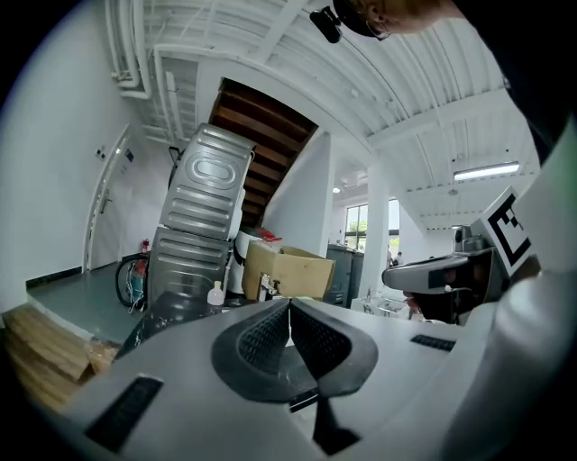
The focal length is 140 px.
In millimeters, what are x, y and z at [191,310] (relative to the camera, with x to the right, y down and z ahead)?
(-395, 322, 440)

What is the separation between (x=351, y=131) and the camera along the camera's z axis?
1.347 metres

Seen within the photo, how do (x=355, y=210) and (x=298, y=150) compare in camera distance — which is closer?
(x=298, y=150)

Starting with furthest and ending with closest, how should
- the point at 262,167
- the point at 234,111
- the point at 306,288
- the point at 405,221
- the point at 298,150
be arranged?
the point at 405,221 → the point at 262,167 → the point at 298,150 → the point at 234,111 → the point at 306,288

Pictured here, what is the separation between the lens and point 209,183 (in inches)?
32.92

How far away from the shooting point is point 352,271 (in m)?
1.698

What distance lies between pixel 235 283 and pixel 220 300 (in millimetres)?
1039

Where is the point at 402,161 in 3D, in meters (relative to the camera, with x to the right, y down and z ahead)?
(1.941, -1.196, 1.766)

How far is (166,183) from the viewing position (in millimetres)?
2507

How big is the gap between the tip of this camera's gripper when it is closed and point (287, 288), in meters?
0.781

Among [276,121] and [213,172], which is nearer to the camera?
[213,172]

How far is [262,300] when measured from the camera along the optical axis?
692 millimetres

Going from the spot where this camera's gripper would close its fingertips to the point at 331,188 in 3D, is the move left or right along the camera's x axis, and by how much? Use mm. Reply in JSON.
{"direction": "right", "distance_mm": 451}

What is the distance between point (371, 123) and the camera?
4.460 feet

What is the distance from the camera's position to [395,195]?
95.31 inches

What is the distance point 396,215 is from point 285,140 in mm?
5445

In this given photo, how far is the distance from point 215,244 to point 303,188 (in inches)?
52.41

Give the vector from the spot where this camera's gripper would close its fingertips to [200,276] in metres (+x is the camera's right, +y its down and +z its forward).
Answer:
(-0.595, 0.250, 0.684)

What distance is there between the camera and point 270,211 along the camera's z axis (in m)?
2.672

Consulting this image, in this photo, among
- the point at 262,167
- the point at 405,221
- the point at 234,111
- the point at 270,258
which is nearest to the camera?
the point at 270,258

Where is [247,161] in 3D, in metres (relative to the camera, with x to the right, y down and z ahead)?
(-0.323, -0.553, 0.980)

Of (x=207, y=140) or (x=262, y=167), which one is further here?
(x=262, y=167)

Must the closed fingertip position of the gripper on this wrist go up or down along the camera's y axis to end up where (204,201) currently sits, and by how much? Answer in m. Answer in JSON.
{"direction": "up", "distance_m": 0.258}

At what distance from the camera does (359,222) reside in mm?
5037

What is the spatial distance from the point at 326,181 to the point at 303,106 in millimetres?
876

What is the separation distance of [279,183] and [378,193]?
1.492 m

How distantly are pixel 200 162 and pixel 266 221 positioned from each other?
200.7 cm
